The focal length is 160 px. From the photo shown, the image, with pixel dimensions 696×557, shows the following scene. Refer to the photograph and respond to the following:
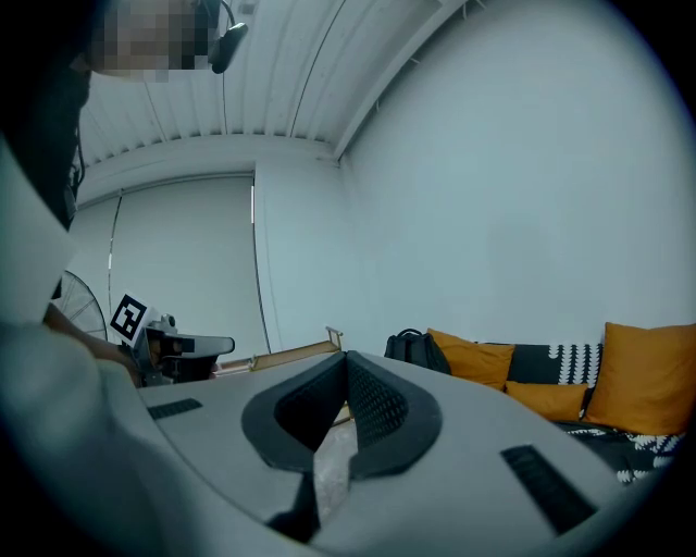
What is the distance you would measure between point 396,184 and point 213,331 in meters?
1.869

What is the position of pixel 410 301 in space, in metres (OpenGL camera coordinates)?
(0.443, -0.185, -1.157)

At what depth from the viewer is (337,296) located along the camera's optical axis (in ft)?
4.742

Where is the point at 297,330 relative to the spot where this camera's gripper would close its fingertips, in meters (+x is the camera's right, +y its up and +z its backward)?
(-0.417, -0.379, -1.151)

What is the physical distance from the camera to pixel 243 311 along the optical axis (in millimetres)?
1238

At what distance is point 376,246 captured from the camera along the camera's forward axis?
1.393 metres

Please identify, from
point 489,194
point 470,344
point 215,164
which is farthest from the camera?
point 215,164

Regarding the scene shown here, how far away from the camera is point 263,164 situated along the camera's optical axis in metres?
1.250

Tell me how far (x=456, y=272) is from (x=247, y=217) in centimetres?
168.8

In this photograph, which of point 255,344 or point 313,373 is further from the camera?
point 255,344

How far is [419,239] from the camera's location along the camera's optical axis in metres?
1.019

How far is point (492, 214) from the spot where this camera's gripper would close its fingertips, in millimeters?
901

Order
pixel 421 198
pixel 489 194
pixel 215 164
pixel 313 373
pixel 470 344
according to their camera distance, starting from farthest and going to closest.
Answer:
pixel 215 164 > pixel 421 198 > pixel 470 344 > pixel 489 194 > pixel 313 373

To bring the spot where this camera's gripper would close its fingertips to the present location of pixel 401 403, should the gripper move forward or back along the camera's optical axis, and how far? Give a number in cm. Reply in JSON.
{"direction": "back", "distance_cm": 5.2}

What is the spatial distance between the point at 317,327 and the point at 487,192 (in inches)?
57.06

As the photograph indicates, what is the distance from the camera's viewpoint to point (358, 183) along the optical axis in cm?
148.1

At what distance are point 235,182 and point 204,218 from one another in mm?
450

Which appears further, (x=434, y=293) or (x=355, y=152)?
(x=355, y=152)

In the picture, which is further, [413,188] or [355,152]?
[355,152]

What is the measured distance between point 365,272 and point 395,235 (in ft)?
1.626

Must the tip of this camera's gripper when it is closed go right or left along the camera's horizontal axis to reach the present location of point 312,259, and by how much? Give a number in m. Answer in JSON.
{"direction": "left", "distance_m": 0.313}

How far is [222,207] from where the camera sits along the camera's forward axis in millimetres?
1216

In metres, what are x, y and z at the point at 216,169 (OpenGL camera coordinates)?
(-1.257, 1.016, -1.134)

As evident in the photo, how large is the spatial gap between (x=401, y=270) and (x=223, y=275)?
146.0cm

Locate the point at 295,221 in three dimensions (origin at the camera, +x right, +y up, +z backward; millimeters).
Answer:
(-474, 479, -1345)

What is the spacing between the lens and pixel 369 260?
1504mm

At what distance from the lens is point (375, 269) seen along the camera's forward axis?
4.734 ft
